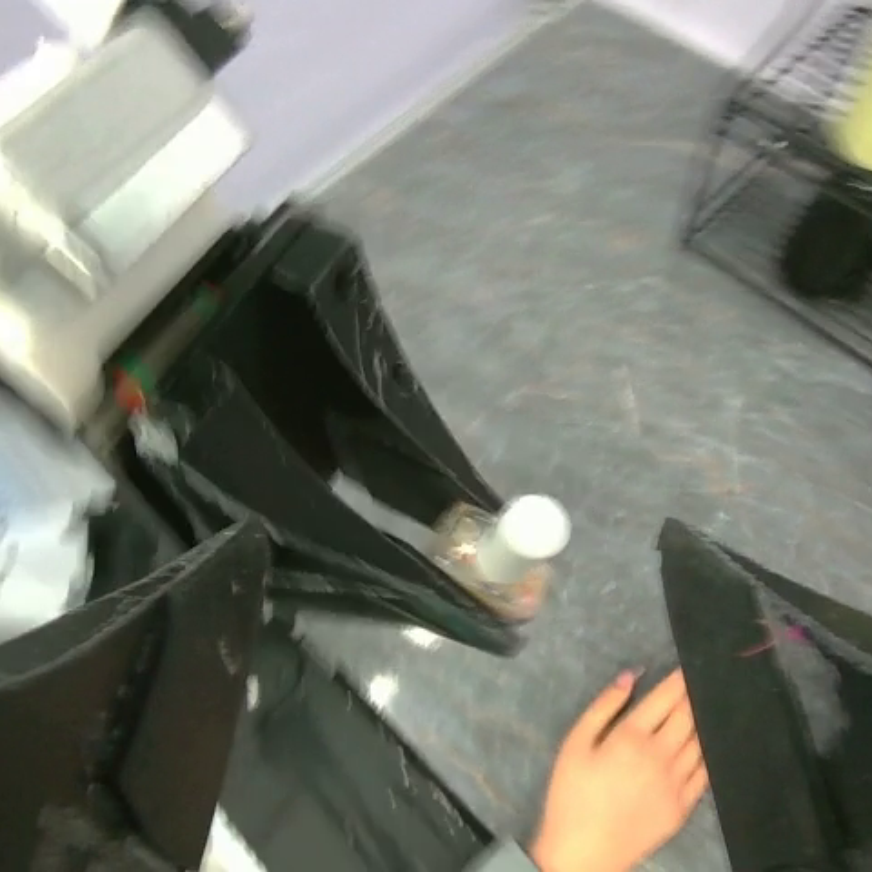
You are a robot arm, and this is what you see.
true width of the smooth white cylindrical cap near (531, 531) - 1.5 centimeters.
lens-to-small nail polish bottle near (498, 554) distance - 16.8 centimeters.
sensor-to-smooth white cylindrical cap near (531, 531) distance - 16.2 centimeters.
